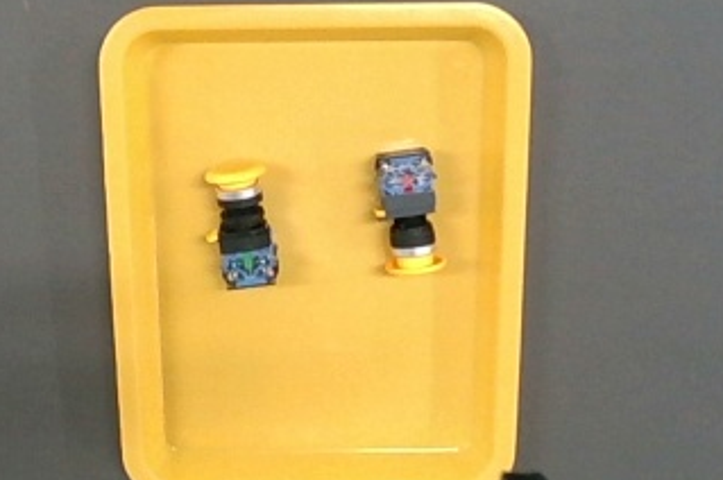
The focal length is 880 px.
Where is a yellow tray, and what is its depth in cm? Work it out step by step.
Position in the image: (345, 383)
Edge pixels: (109, 253), (522, 253)
Apparent size = 522 - 109 = 413 px
True size ~ 26.6 cm
Depth = focal length * true size / apparent size = 880 * 26.6 / 413 = 56.7 cm
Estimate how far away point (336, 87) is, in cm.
57.0
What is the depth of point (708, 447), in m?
0.615
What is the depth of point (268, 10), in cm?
53.9
